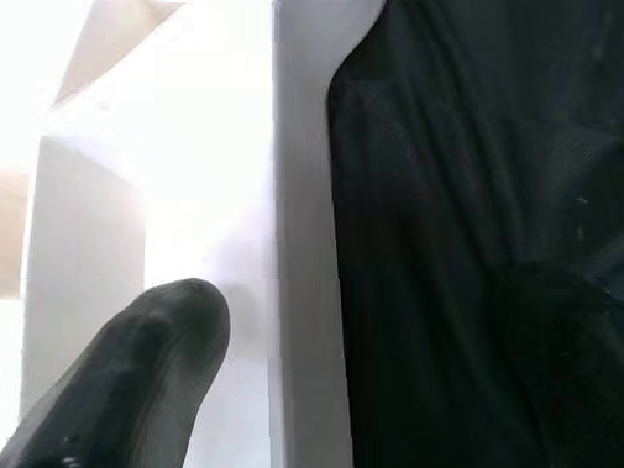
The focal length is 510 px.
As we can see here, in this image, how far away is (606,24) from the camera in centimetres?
11.0

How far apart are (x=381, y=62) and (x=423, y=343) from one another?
0.227 feet

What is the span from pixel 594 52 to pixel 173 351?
0.105m

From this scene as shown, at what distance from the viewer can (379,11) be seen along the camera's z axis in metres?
0.130

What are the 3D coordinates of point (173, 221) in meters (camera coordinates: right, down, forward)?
(-0.039, -0.003, 0.141)

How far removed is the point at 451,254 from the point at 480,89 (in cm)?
4.0

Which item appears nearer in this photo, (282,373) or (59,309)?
(282,373)

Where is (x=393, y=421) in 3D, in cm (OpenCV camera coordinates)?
(1.7, 3.9, 10.2)

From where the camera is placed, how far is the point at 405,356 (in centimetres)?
10.6

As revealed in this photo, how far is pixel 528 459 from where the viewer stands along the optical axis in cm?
8.8

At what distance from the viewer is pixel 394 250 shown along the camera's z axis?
0.115m

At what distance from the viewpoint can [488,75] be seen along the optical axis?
0.118 meters

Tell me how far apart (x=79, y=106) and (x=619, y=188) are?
11.8 centimetres

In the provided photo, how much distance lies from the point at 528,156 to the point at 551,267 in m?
0.027

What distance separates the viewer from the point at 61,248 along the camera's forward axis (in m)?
0.117

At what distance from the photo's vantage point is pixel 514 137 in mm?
109

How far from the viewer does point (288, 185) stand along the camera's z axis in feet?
0.293

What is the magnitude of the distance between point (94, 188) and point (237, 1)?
0.060m

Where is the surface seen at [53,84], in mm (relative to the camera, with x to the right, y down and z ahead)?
(-61, -35, 120)

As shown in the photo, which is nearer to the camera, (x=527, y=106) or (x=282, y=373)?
(x=282, y=373)
